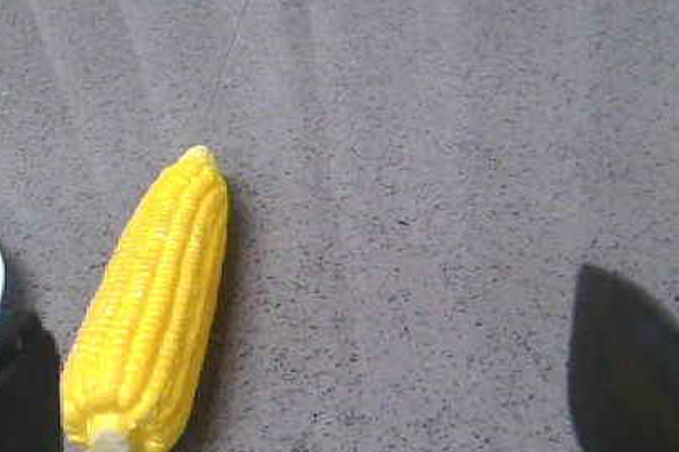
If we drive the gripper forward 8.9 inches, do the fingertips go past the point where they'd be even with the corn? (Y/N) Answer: Y
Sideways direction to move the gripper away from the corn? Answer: Right
